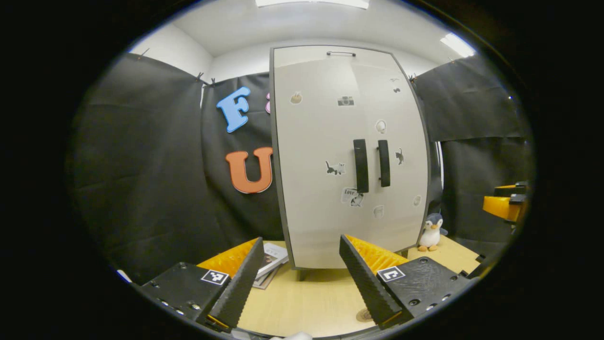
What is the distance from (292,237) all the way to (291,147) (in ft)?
0.966

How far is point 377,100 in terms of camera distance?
0.348 metres

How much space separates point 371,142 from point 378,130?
0.044 m

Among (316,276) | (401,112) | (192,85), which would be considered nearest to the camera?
(401,112)

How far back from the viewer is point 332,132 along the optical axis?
37.2 cm

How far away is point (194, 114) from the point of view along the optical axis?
733mm

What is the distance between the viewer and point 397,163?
350 mm

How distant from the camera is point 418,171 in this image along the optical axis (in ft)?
1.152

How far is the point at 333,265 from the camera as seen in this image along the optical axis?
0.396 metres

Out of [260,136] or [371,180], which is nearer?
[371,180]

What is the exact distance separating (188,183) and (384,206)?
3.094ft

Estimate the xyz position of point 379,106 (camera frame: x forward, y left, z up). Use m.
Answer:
(0.349, -0.213, 0.199)

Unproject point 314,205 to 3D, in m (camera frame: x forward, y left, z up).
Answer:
(0.394, -0.033, -0.106)

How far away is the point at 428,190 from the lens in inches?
13.85

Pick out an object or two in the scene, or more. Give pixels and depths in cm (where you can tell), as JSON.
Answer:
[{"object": "light wooden table", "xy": [307, 303]}, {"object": "cabinet", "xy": [350, 155], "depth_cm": 36.6}, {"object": "penguin plush toy", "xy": [430, 231]}, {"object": "small round woven coaster", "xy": [363, 314]}]

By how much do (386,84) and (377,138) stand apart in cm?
21.8

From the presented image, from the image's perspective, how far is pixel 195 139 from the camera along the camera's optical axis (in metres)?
0.763

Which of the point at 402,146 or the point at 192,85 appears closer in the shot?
the point at 402,146
